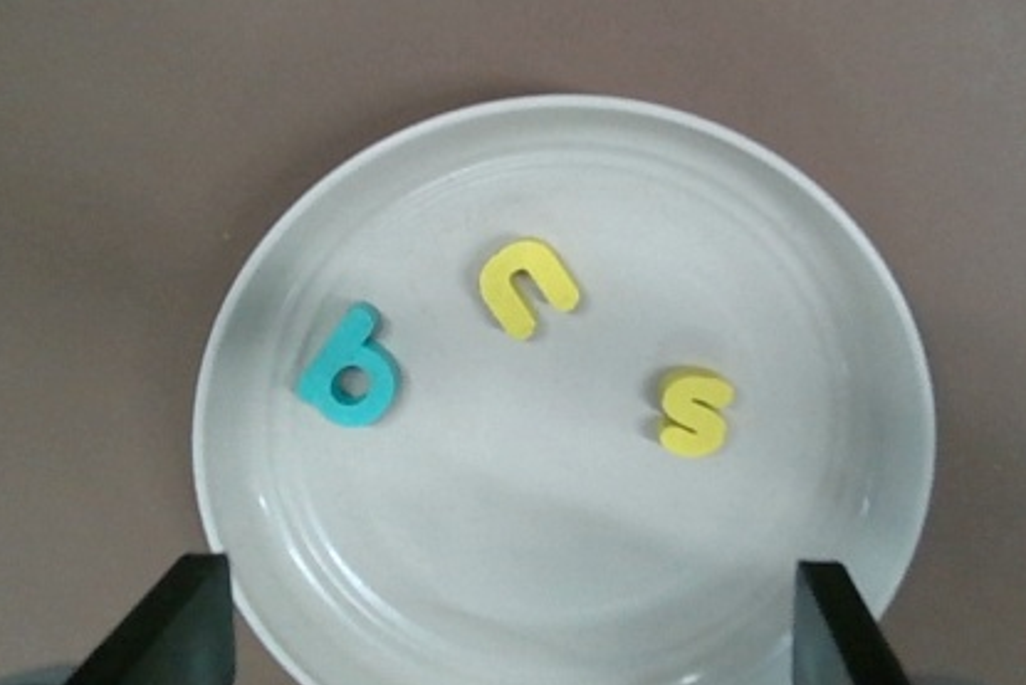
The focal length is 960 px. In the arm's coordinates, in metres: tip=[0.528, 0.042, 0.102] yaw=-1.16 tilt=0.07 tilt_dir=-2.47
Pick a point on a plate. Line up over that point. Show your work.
Plate: pixel (532, 594)
Spot straight below the gripper: (535, 374)
Offset right in the picture ~ -0.002 m
Offset up in the picture ~ -0.070 m
Picture right, in the arm's axes = (cos(yaw), sin(yaw)) = (cos(-1.16), sin(-1.16)) = (0.399, -0.917)
Picture up, in the arm's axes = (-sin(yaw), cos(yaw)) = (0.917, 0.399)
Move = offset right * picture right + offset up * picture up = -0.002 * (0.399, -0.917) + (-0.070) * (0.917, 0.399) = (-0.065, -0.026) m
Target = tip + move = (0.528, 0.042) + (-0.065, -0.026) = (0.463, 0.016) m
Distance to move = sqrt((-0.065)**2 + (-0.026)**2) = 0.070 m
Lined up before moving (within 0.02 m)? 0.070 >= 0.02, so no
